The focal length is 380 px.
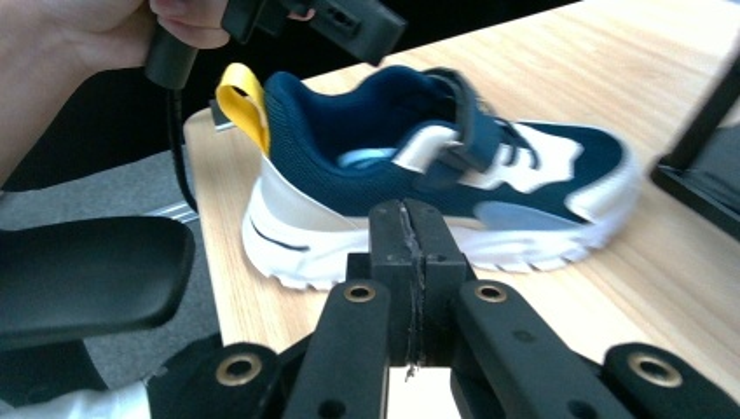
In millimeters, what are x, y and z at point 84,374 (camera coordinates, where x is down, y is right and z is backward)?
(151, -260, -345)

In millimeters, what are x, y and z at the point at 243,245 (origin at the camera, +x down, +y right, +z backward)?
(22, -79, -239)

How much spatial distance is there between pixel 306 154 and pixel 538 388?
5.30 inches

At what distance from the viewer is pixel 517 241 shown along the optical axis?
0.652 ft

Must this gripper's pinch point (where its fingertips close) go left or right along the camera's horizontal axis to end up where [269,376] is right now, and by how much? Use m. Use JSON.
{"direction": "left", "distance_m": 0.023}

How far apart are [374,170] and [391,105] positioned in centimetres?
5.4

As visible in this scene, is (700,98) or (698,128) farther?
(700,98)

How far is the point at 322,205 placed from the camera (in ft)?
0.576

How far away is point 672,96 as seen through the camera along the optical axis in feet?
1.018

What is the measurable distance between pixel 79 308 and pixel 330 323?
0.247 meters

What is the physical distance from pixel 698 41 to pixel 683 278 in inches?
11.89

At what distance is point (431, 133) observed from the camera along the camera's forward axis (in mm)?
154

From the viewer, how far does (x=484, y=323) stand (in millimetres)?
63

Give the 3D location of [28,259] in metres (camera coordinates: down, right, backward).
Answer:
(0.034, -0.233, -0.257)

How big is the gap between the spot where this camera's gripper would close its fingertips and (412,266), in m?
0.032

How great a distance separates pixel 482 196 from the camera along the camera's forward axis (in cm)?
17.9

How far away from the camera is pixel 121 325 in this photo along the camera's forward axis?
0.766 ft

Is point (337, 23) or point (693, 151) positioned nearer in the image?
point (337, 23)

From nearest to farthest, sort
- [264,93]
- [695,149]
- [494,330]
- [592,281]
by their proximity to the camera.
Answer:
[494,330], [264,93], [592,281], [695,149]

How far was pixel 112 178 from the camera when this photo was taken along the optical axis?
4.210 ft

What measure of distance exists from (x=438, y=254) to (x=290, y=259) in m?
0.130

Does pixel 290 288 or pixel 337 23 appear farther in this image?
pixel 290 288

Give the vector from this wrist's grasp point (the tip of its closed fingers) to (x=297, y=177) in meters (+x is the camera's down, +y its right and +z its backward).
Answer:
(-0.023, -0.041, -0.058)

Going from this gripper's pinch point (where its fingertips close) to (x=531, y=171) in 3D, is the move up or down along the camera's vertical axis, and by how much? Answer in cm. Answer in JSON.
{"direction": "up", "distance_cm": 2.7}

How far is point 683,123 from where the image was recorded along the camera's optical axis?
11.29 inches

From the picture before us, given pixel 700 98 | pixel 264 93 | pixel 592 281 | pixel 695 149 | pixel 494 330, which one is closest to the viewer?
pixel 494 330

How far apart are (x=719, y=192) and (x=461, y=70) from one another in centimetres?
22.4
